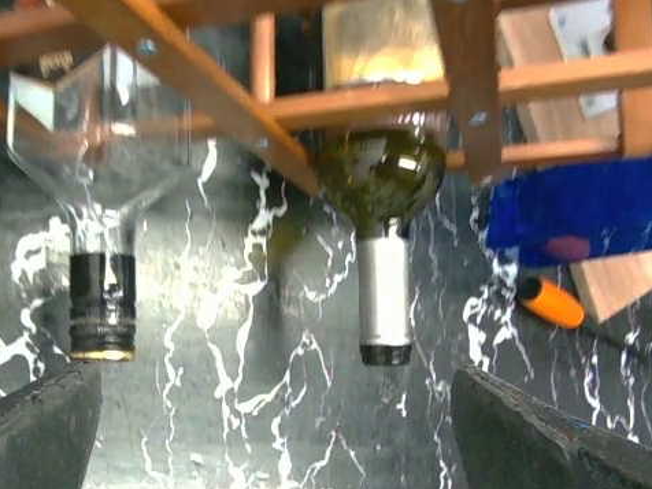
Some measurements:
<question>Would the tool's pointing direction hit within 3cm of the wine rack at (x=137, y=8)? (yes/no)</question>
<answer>no</answer>
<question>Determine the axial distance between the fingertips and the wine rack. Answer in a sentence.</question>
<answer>Only counting the approach direction, the wine rack is forward of the fingertip plane by 10.0cm.</answer>
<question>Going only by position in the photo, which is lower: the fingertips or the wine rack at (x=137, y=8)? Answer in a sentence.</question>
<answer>In the photo, the fingertips appear lower than the wine rack at (x=137, y=8).</answer>
